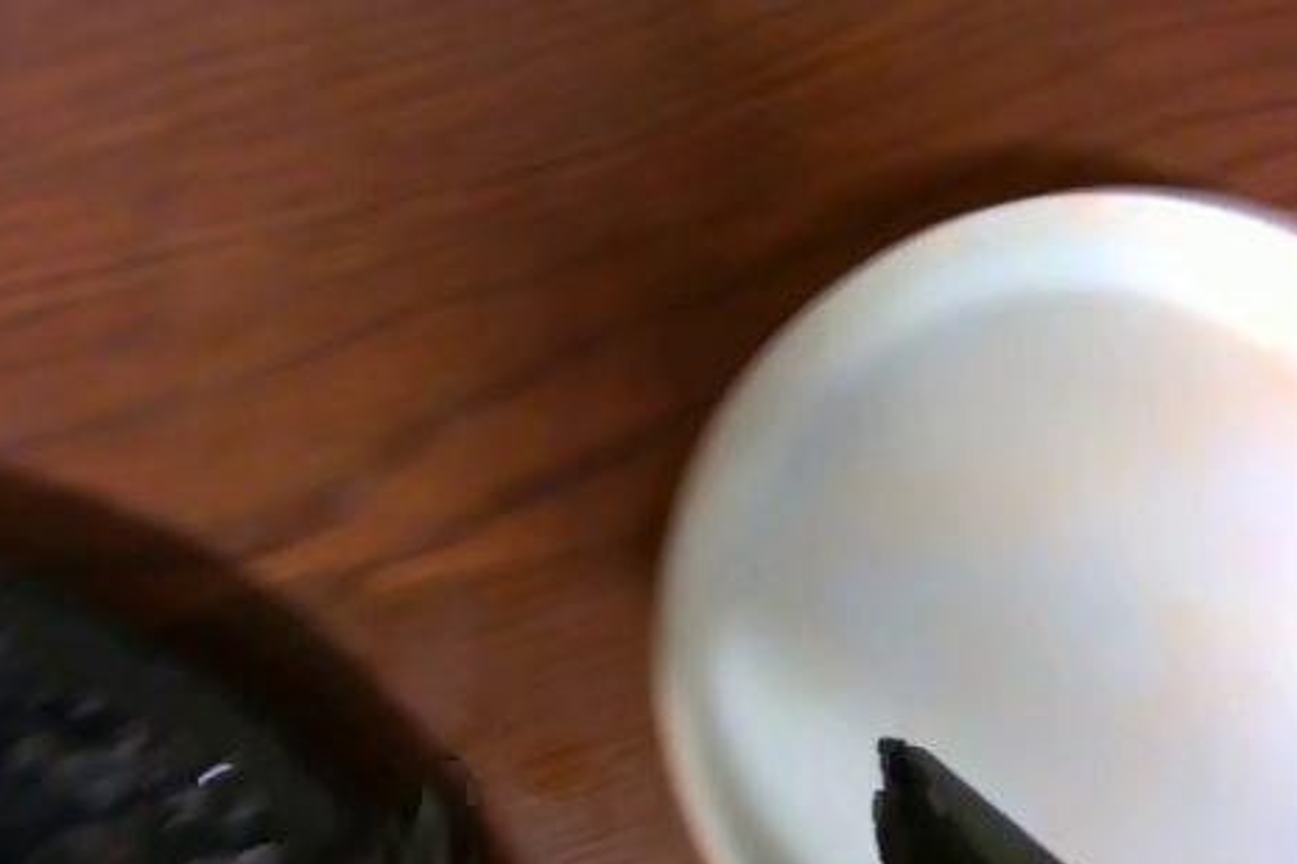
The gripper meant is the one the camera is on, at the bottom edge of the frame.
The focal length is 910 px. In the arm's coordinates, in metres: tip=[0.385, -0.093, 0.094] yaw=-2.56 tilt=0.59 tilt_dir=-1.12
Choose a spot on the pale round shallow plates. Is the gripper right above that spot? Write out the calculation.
Pale round shallow plates: pixel (1094, 563)
Spot straight below the gripper: (596, 735)
Offset right in the picture ≈ 0.113 m
Offset up in the picture ≈ 0.038 m
Picture right, in the arm's axes = (cos(yaw), sin(yaw)) = (cos(-2.56), sin(-2.56)) = (-0.836, -0.549)
Picture up, in the arm's axes = (-sin(yaw), cos(yaw)) = (0.549, -0.836)
Move = offset right × picture right + offset up × picture up = 0.113 × (-0.836, -0.549) + 0.038 × (0.549, -0.836) = (-0.074, -0.094) m
Goal = tip + move = (0.385, -0.093) + (-0.074, -0.094) = (0.311, -0.187) m
Length of the move = √((-0.074)² + (-0.094)²) = 0.120 m
Lined up (within 0.02 m)? 0.120 ≥ 0.02, so no
